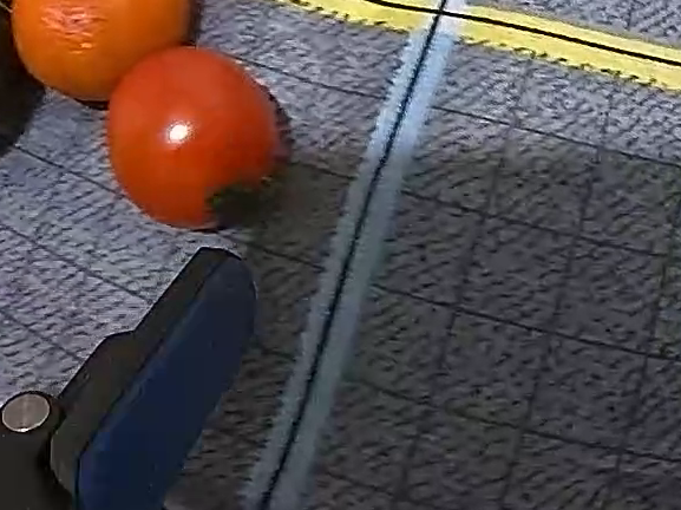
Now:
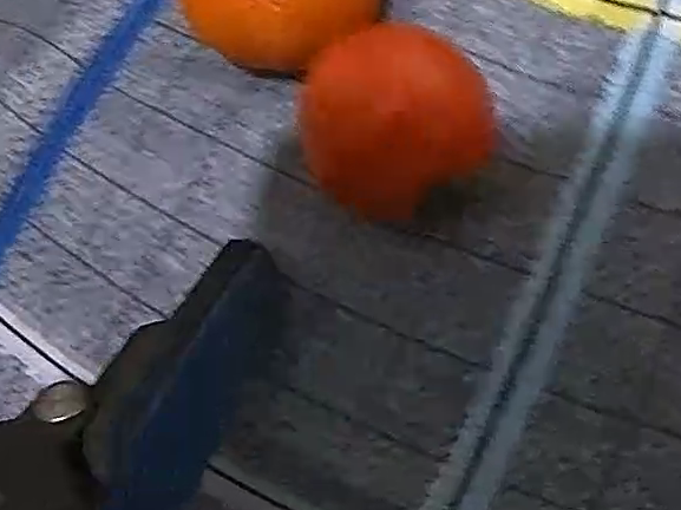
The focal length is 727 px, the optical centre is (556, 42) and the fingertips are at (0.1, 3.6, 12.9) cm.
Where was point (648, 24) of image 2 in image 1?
[429, 23]
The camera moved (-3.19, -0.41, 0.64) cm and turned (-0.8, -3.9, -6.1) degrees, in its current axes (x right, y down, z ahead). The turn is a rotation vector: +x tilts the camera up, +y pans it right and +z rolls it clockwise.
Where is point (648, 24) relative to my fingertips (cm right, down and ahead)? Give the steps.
Same point in image 1: (429, 23)
Lens distortion: small
Corrected for the turn = (429, 23) rotated by (0.8, 3.9, 6.1) degrees = (483, 2)
Disparity in x = 483 − 648 = -165 px
Pixels from centre = 483 − 556 = -73 px
Depth = (focal length × move right − pixels from centre × move ahead) / disparity = (727 × (-3.19) − (-73) × 0.64) / (-165) = (-2319.13 − (-46.72)) / (-165) = -2272.41 / (-165) = 13.8 cm
Right of the camera = (x − centre x) × depth / focal length = (648 − 556) × 13.8 / 727 = 1.7 cm
Down from the camera = (y − centre y) × depth / focal length = (24 − 42) × 13.8 / 727 = -0.3 cm
From the fingertips = (right, down, depth) − fingertips = (1.7, -0.3, 13.8) − (0.1, 3.6, 12.9) = (1.6, -3.9, 0.9) cm
Would the fingertips close on that exact spot? no
